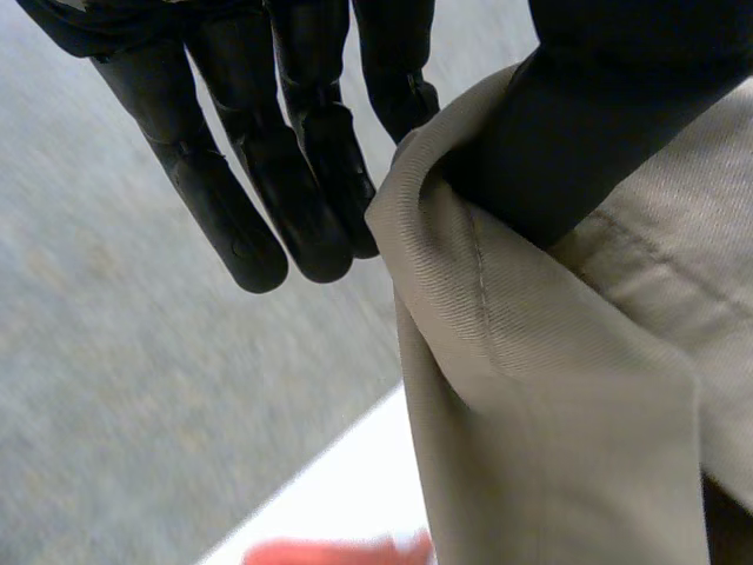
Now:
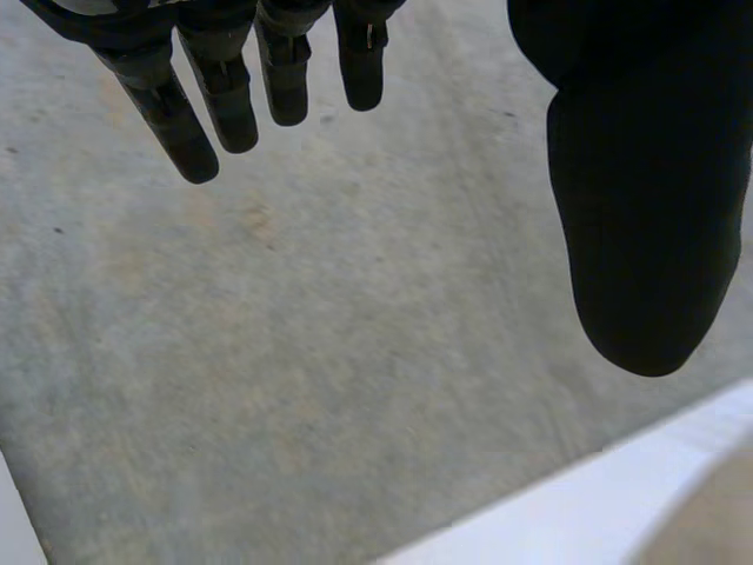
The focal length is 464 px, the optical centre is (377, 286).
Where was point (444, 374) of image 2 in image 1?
[297, 340]
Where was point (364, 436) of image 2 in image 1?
[246, 404]
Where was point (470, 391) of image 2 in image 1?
[320, 347]
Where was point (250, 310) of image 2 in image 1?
[119, 336]
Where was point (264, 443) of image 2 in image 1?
[165, 435]
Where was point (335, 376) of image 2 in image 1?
[210, 366]
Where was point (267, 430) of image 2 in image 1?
[165, 424]
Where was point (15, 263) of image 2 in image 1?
out of view
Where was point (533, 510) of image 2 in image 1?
[384, 417]
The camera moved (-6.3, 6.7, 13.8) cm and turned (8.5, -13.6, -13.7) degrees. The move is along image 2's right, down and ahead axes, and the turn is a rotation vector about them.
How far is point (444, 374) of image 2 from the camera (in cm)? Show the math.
Same point in image 1: (297, 340)
Lens distortion: small
Corrected for the turn = (297, 340) rotated by (-8.5, 13.6, 13.7) degrees = (388, 402)
Disparity in x = 388 - 444 = -56 px
Pixels from centre = 388 - 377 = 11 px
Depth = (focal length * move right - pixels from centre * move ahead) / disparity = (464 * (-6.3) - 11 * 13.8) / (-56) = (-2923.2 - 151.8) / (-56) = -3075 / (-56) = 54.9 cm
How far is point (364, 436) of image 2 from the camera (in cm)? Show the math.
Same point in image 1: (246, 404)
Lens distortion: small
Corrected for the turn = (246, 404) rotated by (-8.5, 13.6, 13.7) degrees = (323, 451)
Disparity in x = 323 - 364 = -41 px
Pixels from centre = 323 - 377 = -54 px
Depth = (focal length * move right - pixels from centre * move ahead) / disparity = (464 * (-6.3) - (-54) * 13.8) / (-41) = (-2923.2 - (-745.2)) / (-41) = -2178 / (-41) = 53.1 cm
